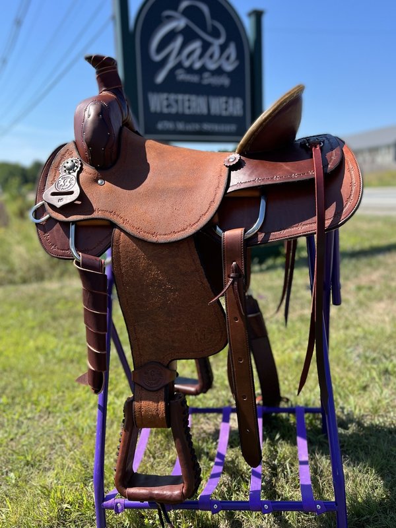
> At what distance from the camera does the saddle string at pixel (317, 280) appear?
4.2ft
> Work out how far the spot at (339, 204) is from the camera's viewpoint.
4.2ft
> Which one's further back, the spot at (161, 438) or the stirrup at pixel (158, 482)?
the spot at (161, 438)
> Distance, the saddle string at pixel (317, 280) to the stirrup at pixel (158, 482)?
1.8ft
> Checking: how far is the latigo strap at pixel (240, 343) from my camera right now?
4.3ft
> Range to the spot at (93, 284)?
4.4ft
